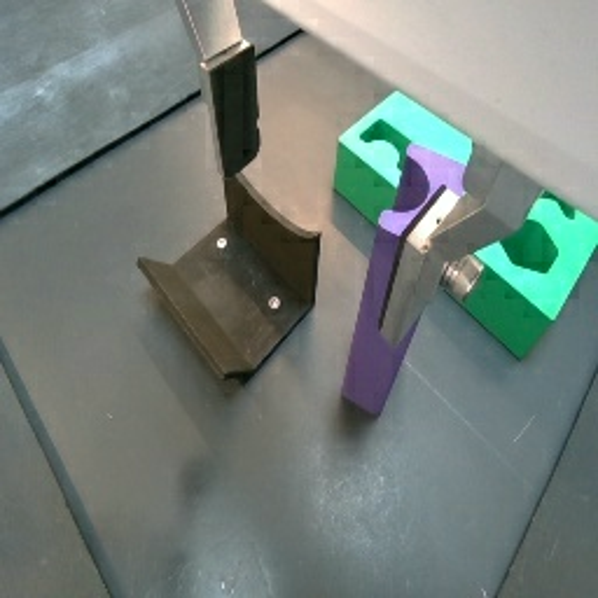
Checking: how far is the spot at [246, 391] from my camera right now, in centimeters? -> 30.4
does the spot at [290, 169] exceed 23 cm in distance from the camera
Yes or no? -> yes
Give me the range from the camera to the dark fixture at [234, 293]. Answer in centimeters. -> 33.9
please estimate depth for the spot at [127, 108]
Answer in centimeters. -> 46.4
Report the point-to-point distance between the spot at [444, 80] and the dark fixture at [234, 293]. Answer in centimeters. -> 28.3
